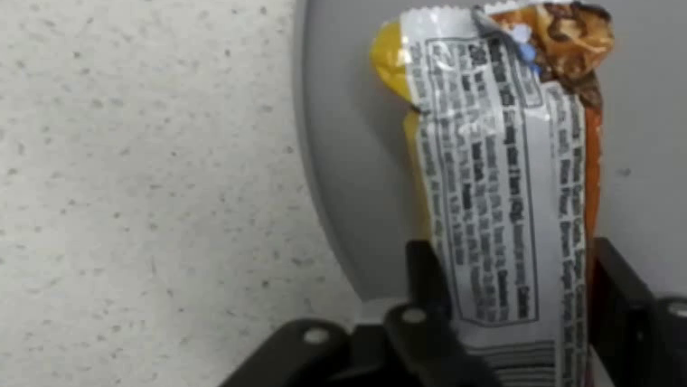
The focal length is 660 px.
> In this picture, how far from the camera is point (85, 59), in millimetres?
202 millimetres
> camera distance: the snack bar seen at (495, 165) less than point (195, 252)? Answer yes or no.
Yes
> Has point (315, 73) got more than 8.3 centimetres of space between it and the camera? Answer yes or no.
Yes
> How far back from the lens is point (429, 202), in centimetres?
14.9 centimetres
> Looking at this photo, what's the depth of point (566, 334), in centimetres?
15.3 centimetres
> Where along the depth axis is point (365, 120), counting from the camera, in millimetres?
194 millimetres
